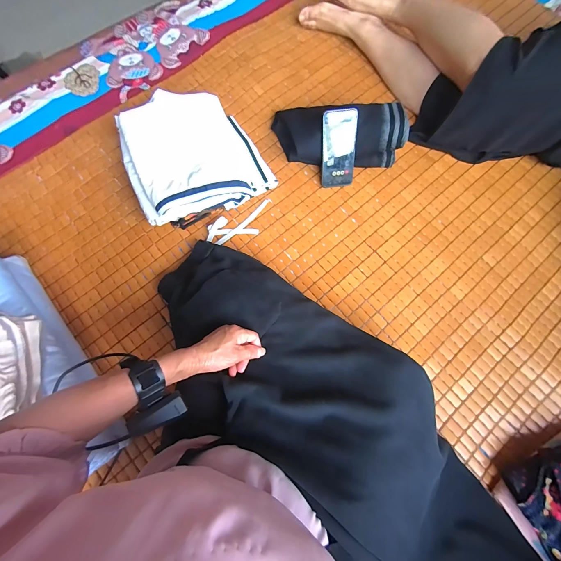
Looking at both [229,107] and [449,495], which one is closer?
[449,495]

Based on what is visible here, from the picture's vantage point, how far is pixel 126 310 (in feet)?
1.989

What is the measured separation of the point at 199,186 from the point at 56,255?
39.2cm

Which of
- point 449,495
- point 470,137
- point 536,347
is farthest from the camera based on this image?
point 470,137

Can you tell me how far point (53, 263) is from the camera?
635 millimetres

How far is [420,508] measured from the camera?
15.81 inches

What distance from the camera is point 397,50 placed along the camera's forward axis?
2.319ft

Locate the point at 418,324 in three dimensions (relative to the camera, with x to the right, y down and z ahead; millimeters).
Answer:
(308, 99, 608)

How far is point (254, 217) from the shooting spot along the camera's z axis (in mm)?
663

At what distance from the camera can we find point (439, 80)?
65.7cm

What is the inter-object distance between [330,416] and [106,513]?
293mm

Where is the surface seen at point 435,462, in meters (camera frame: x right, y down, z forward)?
(0.236, 0.277, 0.415)

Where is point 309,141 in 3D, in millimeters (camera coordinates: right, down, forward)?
(66, -317, 621)

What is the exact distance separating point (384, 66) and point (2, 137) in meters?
1.034

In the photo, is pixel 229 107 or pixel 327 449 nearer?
pixel 327 449

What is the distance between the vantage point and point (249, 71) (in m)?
0.773

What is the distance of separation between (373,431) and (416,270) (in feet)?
1.286

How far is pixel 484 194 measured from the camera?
0.702 m

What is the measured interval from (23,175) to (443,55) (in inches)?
41.85

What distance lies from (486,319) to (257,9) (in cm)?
107.8

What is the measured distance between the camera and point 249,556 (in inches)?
8.18

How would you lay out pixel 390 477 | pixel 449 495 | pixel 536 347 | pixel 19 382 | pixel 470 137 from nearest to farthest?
pixel 390 477 < pixel 19 382 < pixel 449 495 < pixel 536 347 < pixel 470 137

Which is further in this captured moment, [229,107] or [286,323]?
[229,107]
